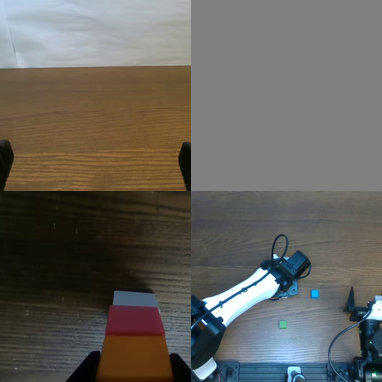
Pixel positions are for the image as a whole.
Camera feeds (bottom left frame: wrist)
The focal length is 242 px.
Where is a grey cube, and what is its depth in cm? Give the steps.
Position in the image: (136, 299)
Endpoints: (113, 297), (156, 300)
Size in the image = sqrt((156 - 113)^2 + (300 - 297)^2) = 43 px
True size ≈ 2.6 cm
Depth = focal length * true size / size in the image = 242 * 2.6 / 43 = 14.6 cm
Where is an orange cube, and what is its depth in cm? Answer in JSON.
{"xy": [133, 360], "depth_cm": 8.6}
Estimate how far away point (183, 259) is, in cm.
14.9
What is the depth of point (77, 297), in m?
0.153
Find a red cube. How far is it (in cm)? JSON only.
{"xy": [135, 321], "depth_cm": 11.4}
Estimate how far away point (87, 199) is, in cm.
13.8
